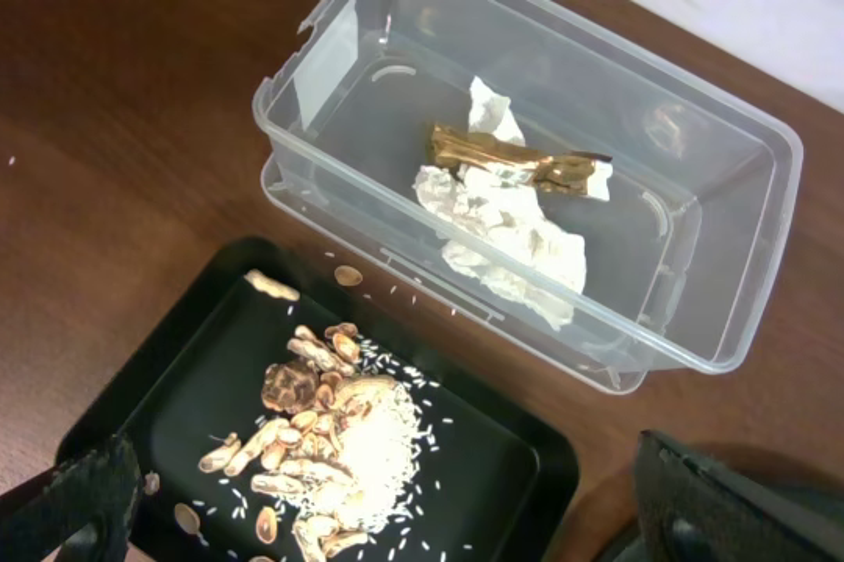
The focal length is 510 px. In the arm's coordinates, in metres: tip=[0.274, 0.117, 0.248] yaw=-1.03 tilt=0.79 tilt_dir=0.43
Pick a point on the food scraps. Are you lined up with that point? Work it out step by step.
Food scraps: pixel (325, 445)
Going straight down, the gripper lands at: (345, 456)
Gap right in the image ~ -0.013 m
Gap up in the image ~ 0.007 m
Image right, in the arm's axes = (cos(yaw), sin(yaw)) = (cos(-1.03), sin(-1.03)) = (0.515, -0.857)
Image up, in the arm's axes = (-sin(yaw), cos(yaw)) = (0.857, 0.515)
Move = gap right * image right + gap up * image up = -0.013 * (0.515, -0.857) + 0.007 * (0.857, 0.515) = (-0.001, 0.015) m
New position = tip + move = (0.274, 0.117) + (-0.001, 0.015) = (0.273, 0.132) m
Distance to move = sqrt((-0.001)**2 + 0.015**2) = 0.015 m
Lined up (within 0.02 m)? 0.015 < 0.02, so yes
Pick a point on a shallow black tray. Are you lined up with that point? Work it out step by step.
Shallow black tray: pixel (185, 375)
Going straight down, the gripper lands at: (345, 456)
Gap right in the image ~ -0.108 m
Gap up in the image ~ 0.050 m
Image right, in the arm's axes = (cos(yaw), sin(yaw)) = (cos(-1.03), sin(-1.03)) = (0.515, -0.857)
Image up, in the arm's axes = (-sin(yaw), cos(yaw)) = (0.857, 0.515)
Move = gap right * image right + gap up * image up = -0.108 * (0.515, -0.857) + 0.050 * (0.857, 0.515) = (-0.013, 0.118) m
New position = tip + move = (0.274, 0.117) + (-0.013, 0.118) = (0.261, 0.235) m
Distance to move = sqrt((-0.013)**2 + 0.118**2) = 0.119 m
Lined up (within 0.02 m)? 0.119 >= 0.02, so no
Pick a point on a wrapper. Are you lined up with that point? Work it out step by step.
Wrapper: pixel (514, 156)
Going straight down, the gripper lands at: (345, 456)
Gap right in the image ~ 0.114 m
Gap up in the image ~ 0.205 m
Image right, in the arm's axes = (cos(yaw), sin(yaw)) = (cos(-1.03), sin(-1.03)) = (0.515, -0.857)
Image up, in the arm's axes = (-sin(yaw), cos(yaw)) = (0.857, 0.515)
Move = gap right * image right + gap up * image up = 0.114 * (0.515, -0.857) + 0.205 * (0.857, 0.515) = (0.234, 0.008) m
New position = tip + move = (0.274, 0.117) + (0.234, 0.008) = (0.508, 0.125) m
Distance to move = sqrt(0.234**2 + 0.008**2) = 0.234 m
Lined up (within 0.02 m)? 0.234 >= 0.02, so no
